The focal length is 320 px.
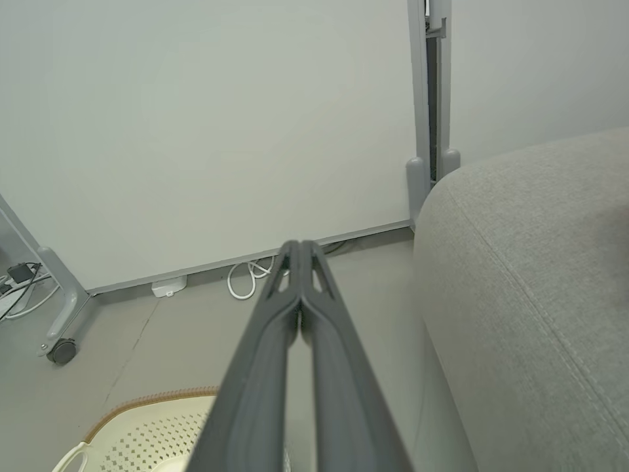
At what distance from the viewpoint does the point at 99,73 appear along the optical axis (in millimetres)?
588

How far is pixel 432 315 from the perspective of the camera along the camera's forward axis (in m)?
0.456

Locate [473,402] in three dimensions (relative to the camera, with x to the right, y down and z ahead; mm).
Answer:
(161, 169, 326)

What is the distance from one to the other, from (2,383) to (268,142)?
0.925 metres

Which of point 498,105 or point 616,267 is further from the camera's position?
point 498,105

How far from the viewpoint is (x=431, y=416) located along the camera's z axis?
0.518 metres

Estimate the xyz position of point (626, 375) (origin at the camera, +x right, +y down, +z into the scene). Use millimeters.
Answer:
(186, 83, 187)

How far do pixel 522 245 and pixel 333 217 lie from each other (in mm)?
538

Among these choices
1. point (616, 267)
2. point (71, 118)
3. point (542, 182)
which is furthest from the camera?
point (71, 118)

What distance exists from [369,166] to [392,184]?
7.6 centimetres

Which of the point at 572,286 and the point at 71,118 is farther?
the point at 71,118

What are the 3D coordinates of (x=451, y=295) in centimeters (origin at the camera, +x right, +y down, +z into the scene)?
(15.2, 6.6, 36.2)

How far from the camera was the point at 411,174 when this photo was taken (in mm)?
755

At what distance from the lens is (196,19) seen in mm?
556

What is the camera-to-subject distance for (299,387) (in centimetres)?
59.3

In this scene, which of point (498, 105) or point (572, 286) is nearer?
point (572, 286)

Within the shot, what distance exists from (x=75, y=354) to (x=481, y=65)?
1165 millimetres

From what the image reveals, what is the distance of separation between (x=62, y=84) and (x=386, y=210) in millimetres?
750

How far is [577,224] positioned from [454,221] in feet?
0.395

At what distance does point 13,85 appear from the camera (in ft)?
1.918

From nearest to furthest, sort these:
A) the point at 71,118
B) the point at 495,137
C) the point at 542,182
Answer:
the point at 542,182, the point at 71,118, the point at 495,137

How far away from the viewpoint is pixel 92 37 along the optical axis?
0.555m

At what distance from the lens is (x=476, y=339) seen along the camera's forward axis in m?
0.307
